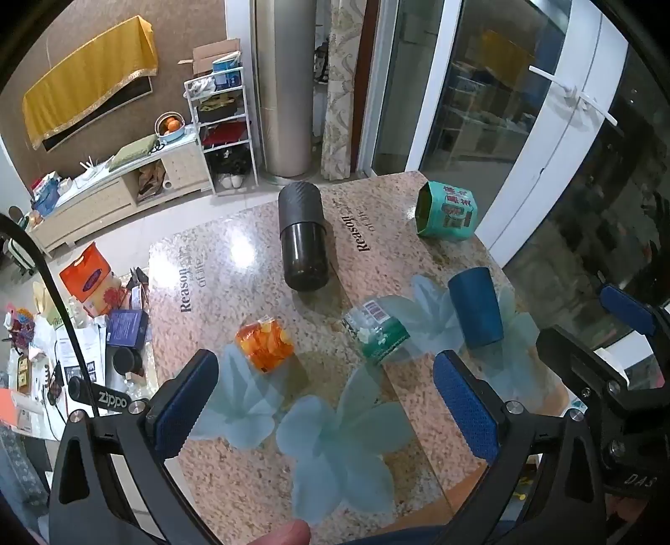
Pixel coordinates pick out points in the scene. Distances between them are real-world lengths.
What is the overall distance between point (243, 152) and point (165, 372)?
1.634m

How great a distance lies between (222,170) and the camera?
1595mm

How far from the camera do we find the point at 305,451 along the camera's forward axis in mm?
284

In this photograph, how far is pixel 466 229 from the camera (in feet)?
1.366

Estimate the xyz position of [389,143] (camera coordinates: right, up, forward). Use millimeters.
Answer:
(427, 963, 1613)

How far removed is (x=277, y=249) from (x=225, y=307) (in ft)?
0.455

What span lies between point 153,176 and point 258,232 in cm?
176.0

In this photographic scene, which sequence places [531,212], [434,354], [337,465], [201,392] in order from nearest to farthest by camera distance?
[201,392]
[337,465]
[434,354]
[531,212]

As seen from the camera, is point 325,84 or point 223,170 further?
point 223,170

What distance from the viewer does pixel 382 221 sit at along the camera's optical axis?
497 mm

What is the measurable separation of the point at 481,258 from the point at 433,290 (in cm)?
15.7

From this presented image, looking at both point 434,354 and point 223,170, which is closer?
point 434,354

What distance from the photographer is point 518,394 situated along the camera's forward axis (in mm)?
322

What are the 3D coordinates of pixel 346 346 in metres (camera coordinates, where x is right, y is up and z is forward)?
(0.025, -0.098, 0.366)

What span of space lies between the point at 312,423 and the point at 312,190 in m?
0.369

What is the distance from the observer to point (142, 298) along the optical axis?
2.276ft

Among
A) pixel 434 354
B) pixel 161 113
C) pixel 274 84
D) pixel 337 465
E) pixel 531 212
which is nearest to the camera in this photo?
pixel 337 465

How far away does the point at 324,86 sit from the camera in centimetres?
131.4

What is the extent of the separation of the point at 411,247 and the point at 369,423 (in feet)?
1.042

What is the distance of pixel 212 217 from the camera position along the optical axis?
1530 mm

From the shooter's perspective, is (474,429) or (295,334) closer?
(474,429)

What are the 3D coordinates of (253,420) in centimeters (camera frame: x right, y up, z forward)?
(-10.3, -19.2, 30.1)

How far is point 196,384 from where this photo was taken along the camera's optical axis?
0.087 meters
